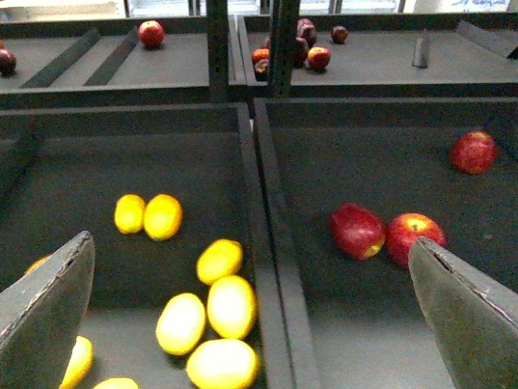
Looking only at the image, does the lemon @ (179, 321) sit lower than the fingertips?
Yes.
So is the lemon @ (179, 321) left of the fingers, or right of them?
I'd say left.
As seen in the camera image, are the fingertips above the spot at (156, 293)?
Yes.
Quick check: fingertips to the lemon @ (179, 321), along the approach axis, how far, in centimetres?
That'd be 24.2cm.
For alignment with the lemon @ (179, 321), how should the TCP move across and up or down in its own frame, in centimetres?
Shift 6.0cm to the left and 34.9cm down.
